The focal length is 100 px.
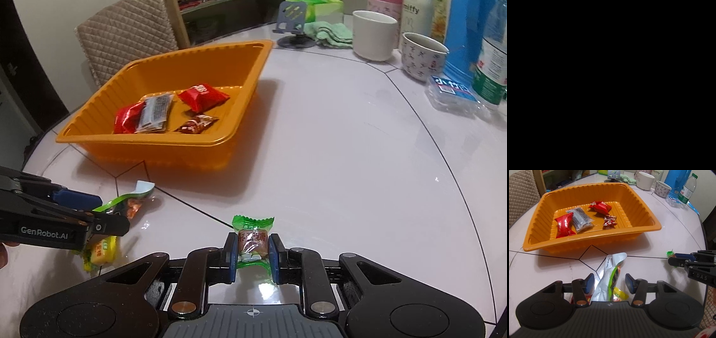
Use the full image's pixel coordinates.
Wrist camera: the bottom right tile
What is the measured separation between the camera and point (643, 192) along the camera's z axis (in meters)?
0.387

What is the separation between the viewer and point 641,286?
3.38 inches

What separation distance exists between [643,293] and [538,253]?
239 mm

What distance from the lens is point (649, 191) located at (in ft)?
1.312

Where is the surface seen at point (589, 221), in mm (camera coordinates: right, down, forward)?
(-48, -72, 220)

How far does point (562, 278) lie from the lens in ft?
0.564

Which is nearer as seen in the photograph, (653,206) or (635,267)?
(635,267)

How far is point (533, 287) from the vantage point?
0.150 m

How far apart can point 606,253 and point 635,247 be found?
0.235 feet

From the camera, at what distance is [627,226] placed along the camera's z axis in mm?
248

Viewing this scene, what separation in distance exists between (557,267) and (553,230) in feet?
0.351

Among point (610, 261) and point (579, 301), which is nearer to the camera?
point (579, 301)

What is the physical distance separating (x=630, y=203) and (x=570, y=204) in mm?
187

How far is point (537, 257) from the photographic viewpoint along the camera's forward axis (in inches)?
7.25

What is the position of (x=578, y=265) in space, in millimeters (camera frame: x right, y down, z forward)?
(-66, 28, 189)

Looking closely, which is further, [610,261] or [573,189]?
[573,189]

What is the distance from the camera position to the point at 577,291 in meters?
0.075
